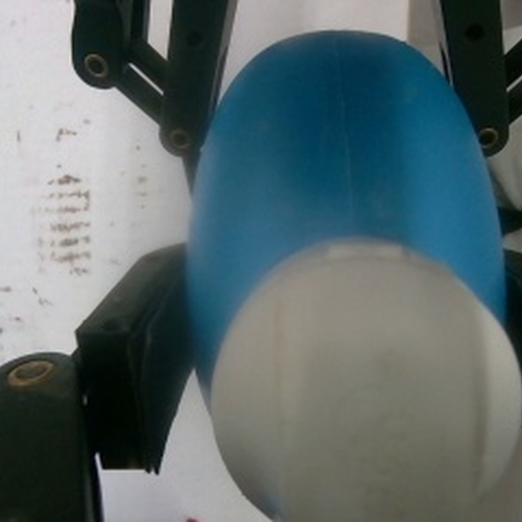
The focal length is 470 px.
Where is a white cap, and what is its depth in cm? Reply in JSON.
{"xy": [368, 388], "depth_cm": 5.4}
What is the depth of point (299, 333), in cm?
5.5
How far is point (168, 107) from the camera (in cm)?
10.6
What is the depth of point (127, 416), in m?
0.071
